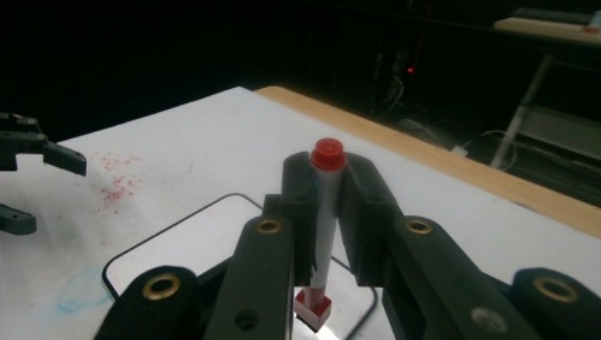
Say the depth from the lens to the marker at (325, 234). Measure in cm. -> Around 11 centimeters
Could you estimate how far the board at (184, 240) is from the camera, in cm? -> Around 31 centimeters
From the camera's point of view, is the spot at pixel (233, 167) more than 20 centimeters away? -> Yes
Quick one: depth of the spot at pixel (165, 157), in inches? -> Around 17 inches
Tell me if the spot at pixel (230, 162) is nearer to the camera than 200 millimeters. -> No
